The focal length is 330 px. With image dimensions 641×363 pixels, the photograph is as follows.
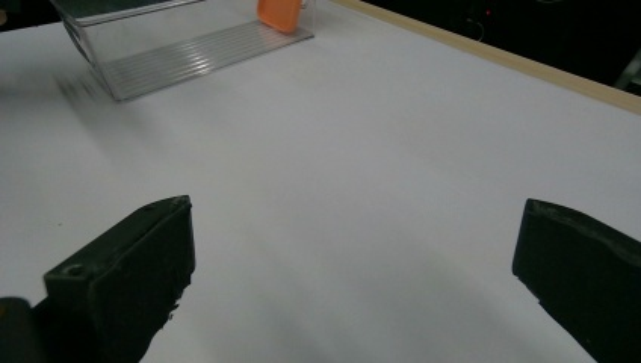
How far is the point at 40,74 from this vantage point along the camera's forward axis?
35.4 centimetres

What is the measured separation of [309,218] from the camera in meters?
0.221

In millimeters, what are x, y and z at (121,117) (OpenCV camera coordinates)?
(-183, -59, 300)

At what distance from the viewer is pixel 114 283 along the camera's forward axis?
2.33 inches

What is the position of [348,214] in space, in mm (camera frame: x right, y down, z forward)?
(19, 22, 223)

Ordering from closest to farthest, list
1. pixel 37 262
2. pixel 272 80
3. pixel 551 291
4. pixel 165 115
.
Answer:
pixel 551 291 → pixel 37 262 → pixel 165 115 → pixel 272 80

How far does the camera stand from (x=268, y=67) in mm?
370

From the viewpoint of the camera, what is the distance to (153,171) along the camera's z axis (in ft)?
0.822

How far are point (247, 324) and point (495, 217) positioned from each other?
0.172 m

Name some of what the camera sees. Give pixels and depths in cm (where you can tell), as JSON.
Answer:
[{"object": "tray", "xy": [188, 46], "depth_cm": 40.2}, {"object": "orange case", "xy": [280, 14]}]

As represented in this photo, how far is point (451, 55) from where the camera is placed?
1.307 ft

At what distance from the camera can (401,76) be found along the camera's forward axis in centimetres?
35.9

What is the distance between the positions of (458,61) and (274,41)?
22.5cm

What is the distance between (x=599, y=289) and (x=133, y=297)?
0.093 metres

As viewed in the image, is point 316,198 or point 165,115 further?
point 165,115

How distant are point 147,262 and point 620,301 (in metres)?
0.094

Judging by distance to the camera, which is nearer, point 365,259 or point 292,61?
point 365,259

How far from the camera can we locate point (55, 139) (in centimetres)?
27.7
